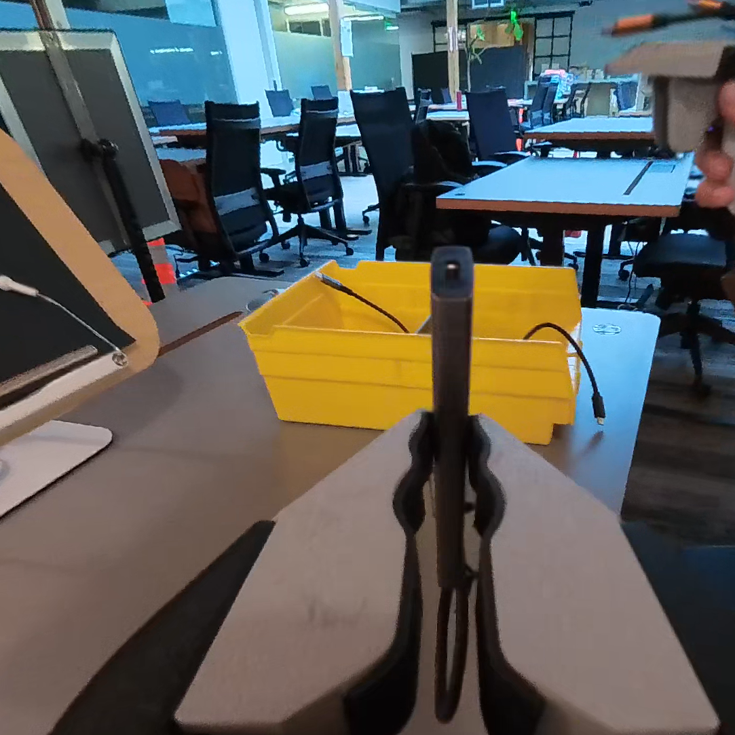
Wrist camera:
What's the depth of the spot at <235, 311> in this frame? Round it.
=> 89 cm.
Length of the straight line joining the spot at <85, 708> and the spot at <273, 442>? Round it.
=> 46 cm or so.
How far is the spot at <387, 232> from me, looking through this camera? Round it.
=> Roughly 241 cm from the viewpoint.
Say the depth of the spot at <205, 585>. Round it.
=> The depth is 8 cm.
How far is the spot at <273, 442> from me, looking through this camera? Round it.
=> It's roughly 53 cm from the lens.
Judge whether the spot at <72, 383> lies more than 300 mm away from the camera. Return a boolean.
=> True
